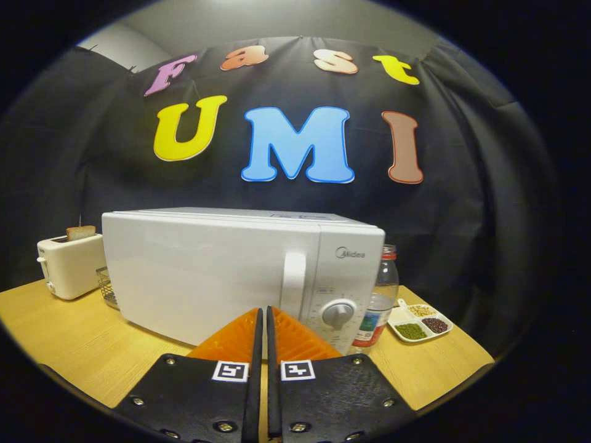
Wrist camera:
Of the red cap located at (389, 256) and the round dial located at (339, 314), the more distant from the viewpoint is the red cap.
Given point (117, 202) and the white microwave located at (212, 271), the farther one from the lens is point (117, 202).
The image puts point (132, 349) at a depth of 17.1 cm.
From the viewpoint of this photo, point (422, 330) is 28.9 cm away.
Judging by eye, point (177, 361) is 5.4 cm from the camera.
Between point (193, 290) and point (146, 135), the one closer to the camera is point (193, 290).
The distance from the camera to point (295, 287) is 17.8 cm.
